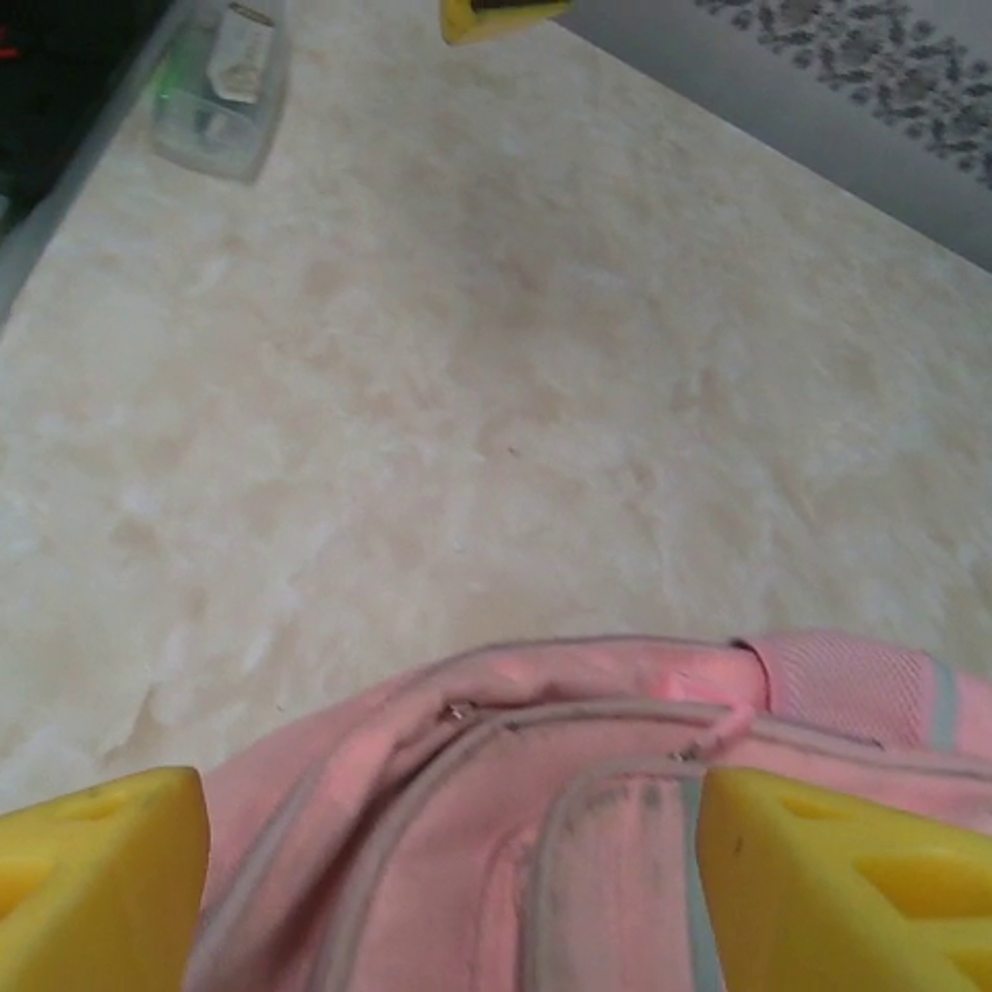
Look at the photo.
the grey strip at (943, 680) from gripper fingertips (inches) = 12.2
the bag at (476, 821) from gripper fingertips (inches) = 5.0
